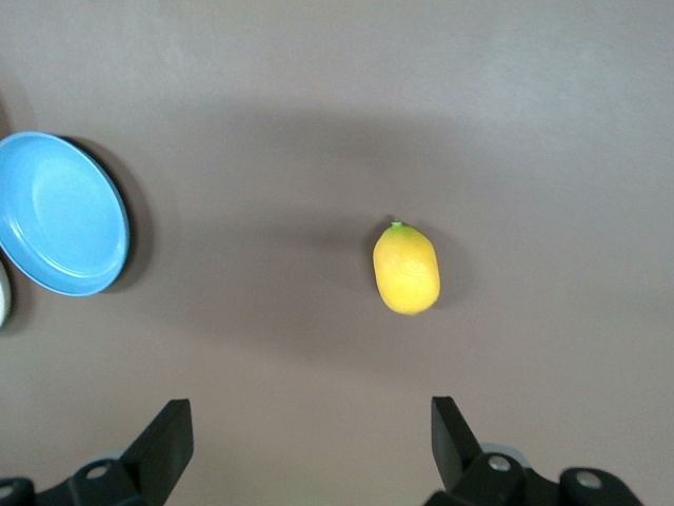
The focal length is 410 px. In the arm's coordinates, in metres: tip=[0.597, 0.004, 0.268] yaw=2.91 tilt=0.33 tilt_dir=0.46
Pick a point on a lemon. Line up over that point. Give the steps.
Lemon: pixel (408, 270)
Going straight down, the gripper lands at: (385, 248)
Offset right in the picture ≈ 0.020 m
Offset up in the picture ≈ -0.017 m
Picture right, in the arm's axes = (cos(yaw), sin(yaw)) = (cos(2.91), sin(2.91)) = (-0.973, 0.230)
Picture up, in the arm's axes = (-sin(yaw), cos(yaw)) = (-0.230, -0.973)
Move = offset right * picture right + offset up * picture up = 0.020 * (-0.973, 0.230) + (-0.017) * (-0.230, -0.973) = (-0.016, 0.021) m
New position = tip + move = (0.597, 0.004) + (-0.016, 0.021) = (0.581, 0.025) m
Distance to move = sqrt((-0.016)^2 + 0.021^2) = 0.026 m
Already lined up (within 0.02 m)? 0.026 >= 0.02, so no
